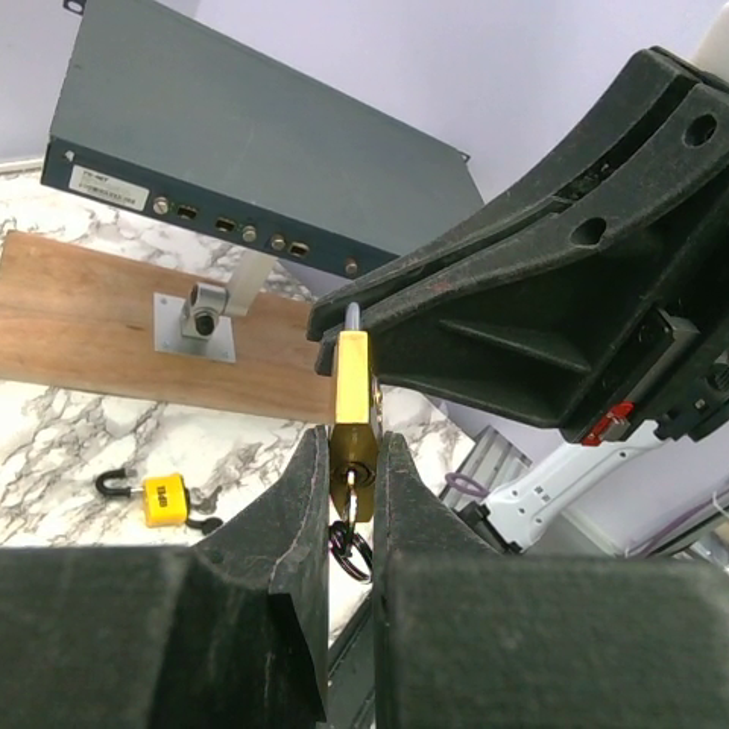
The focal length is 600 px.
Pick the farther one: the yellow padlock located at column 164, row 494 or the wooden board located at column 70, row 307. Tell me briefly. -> The wooden board is farther.
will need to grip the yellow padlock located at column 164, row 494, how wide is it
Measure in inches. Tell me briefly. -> roughly 1.5 inches
